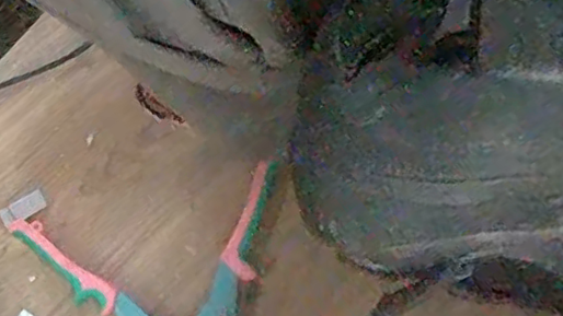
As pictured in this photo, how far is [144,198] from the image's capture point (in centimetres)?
52.9

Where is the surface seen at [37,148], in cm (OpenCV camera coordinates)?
(-20.5, -0.8, 53.0)

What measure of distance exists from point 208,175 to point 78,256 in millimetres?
124

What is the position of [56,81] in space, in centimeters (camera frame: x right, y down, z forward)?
(-19.6, -6.7, 55.2)

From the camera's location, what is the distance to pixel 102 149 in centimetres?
53.4

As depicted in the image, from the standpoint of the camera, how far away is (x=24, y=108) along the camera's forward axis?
53.9cm

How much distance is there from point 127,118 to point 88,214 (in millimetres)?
88

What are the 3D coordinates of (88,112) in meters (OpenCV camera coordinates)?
(-0.165, -0.039, 0.545)

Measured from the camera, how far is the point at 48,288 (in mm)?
489

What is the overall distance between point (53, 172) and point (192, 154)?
0.383 ft

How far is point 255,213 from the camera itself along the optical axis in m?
0.516

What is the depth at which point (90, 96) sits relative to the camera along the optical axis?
550 mm

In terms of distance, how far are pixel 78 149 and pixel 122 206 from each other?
62mm

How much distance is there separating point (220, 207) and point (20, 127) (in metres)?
0.184

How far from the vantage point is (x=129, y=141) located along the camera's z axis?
53.9 centimetres

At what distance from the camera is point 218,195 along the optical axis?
537 millimetres

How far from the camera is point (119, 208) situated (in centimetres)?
52.3

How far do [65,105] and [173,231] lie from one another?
145 mm
